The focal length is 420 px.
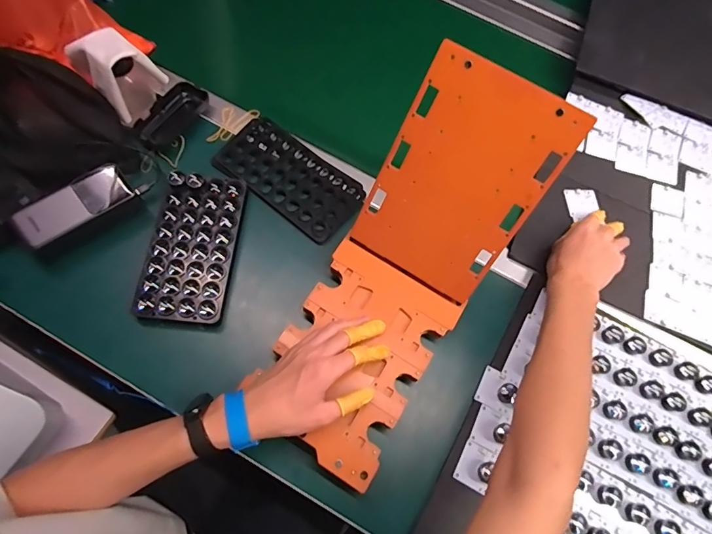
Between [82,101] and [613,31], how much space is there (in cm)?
82.4

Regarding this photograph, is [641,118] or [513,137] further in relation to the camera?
[641,118]

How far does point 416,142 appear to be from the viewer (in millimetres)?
448

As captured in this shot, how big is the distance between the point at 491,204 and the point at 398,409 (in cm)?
24.2

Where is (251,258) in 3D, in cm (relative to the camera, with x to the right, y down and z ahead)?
(-13.5, -1.1, 54.5)

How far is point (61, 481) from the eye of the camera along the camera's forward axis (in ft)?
1.255

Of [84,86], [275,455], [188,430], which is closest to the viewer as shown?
[188,430]

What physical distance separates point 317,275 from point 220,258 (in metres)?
0.120

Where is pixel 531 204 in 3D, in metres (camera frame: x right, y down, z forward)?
(0.179, -0.064, 0.429)

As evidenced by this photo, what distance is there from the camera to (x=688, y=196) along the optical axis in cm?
63.0

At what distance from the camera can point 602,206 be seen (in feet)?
2.027

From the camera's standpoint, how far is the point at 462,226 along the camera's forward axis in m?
0.465

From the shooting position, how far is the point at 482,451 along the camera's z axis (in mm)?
471

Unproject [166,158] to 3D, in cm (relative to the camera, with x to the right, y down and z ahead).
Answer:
(-26.3, -15.1, 58.6)

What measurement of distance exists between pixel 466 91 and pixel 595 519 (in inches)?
18.51

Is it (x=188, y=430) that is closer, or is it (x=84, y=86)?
(x=188, y=430)

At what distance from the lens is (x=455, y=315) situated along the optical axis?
1.656 feet

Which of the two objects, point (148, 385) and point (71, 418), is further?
point (71, 418)

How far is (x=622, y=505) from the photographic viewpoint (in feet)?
1.515

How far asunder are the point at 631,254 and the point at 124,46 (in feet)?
2.319

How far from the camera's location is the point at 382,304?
50.3 centimetres

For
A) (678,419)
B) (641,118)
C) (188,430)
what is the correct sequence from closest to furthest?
(188,430) < (678,419) < (641,118)

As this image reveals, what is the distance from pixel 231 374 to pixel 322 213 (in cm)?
23.6
